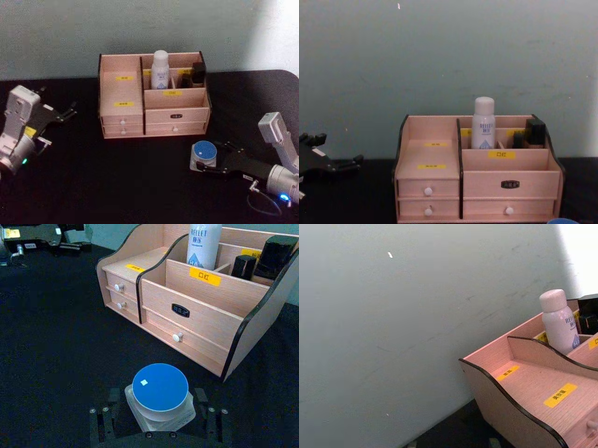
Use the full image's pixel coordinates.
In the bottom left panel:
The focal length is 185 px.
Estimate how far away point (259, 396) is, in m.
0.219
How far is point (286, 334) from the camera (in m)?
0.297
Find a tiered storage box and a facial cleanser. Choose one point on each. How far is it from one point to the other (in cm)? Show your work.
Tiered storage box: at (196, 313), depth ≈ 22.9 cm
Facial cleanser: at (203, 243), depth ≈ 25.4 cm
Gap in the image plane ≈ 10.3 cm
Depth gap = 25.4 - 22.9 = 2.5 cm
Total distance = √(gap in the image plane² + depth gap²) = √(10.3² + 2.5²) = 10.6 cm
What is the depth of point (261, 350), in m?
0.273
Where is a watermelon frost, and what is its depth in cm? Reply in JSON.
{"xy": [159, 387], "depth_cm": 17.9}
